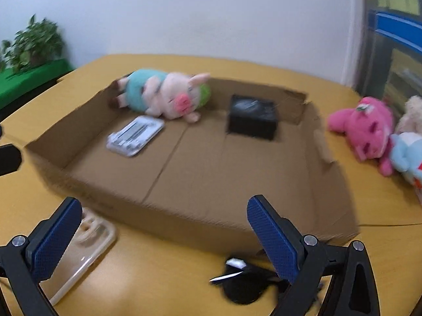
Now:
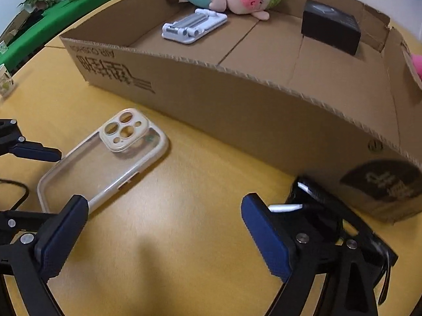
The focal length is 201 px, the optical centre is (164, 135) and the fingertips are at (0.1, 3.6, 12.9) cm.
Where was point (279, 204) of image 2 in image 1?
[216, 277]
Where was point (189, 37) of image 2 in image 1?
[131, 151]
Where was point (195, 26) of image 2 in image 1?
[136, 137]
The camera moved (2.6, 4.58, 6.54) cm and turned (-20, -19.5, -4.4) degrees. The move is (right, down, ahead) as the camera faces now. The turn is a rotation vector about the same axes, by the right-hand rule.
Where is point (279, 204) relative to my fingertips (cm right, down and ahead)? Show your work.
In image 1: (216, 277)
Lens distortion: too large to triangulate
Estimated depth: about 12.2 cm
Right of the camera: about 8.3 cm
Down from the camera: about 5.0 cm
From the fingertips = (right, down, depth) - fingertips = (8.3, 5.0, 12.2) - (0.1, 3.6, 12.9) = (8.2, 1.4, -0.7) cm
Is that point where the fingertips would close? no
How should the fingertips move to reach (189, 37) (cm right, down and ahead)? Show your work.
In image 1: (131, 151)
Lens distortion: too large to triangulate
Estimated depth: about 25.6 cm
Right of the camera: about 3.4 cm
Down from the camera: about -13.7 cm
From the fingertips = (right, down, depth) - fingertips = (3.4, -13.7, 25.6) - (0.1, 3.6, 12.9) = (3.3, -17.3, 12.7) cm
Is that point where the fingertips would close? no
